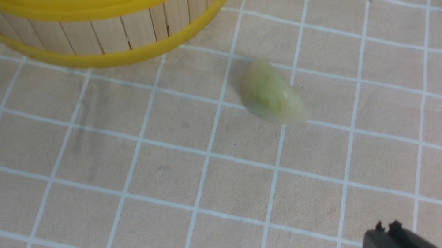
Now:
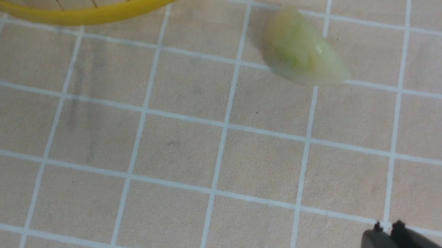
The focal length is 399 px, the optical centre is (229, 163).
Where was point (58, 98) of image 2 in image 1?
[66, 128]
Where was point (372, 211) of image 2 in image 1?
[328, 228]
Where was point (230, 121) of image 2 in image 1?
[212, 151]
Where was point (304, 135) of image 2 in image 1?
[273, 164]
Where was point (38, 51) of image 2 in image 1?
[51, 88]
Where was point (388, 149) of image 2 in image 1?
[342, 178]
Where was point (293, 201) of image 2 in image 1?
[263, 219]
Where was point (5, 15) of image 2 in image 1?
[24, 57]
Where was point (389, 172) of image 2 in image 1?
[343, 197]
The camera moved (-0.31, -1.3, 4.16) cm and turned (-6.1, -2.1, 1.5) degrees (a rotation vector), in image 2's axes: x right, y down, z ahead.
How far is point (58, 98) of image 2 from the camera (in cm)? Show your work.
Match in image 1: (66, 128)
Lens distortion: small
Without the rotation = (66, 128) rotated by (6.1, 2.1, -1.5) degrees = (79, 90)
Shift in x = 79 - 58 = 21 px
Pixels from centre = 79 - 229 = -150 px
Depth = (focal length * move right - pixels from centre * move ahead) / shift = (399 * (-0.31) - (-150) * 4.16) / 21 = (-123.69 - (-624)) / 21 = 500.31 / 21 = 23.8 cm
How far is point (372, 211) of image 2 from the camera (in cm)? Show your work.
Match in image 1: (328, 228)
Lens distortion: small
Without the rotation = (328, 228) rotated by (6.1, 2.1, -1.5) degrees = (344, 183)
Shift in x = 344 - 372 = -28 px
Pixels from centre = 344 - 229 = 115 px
Depth = (focal length * move right - pixels from centre * move ahead) / shift = (399 * (-0.31) - 115 * 4.16) / (-28) = (-123.69 - 478.4) / (-28) = -602.09 / (-28) = 21.5 cm
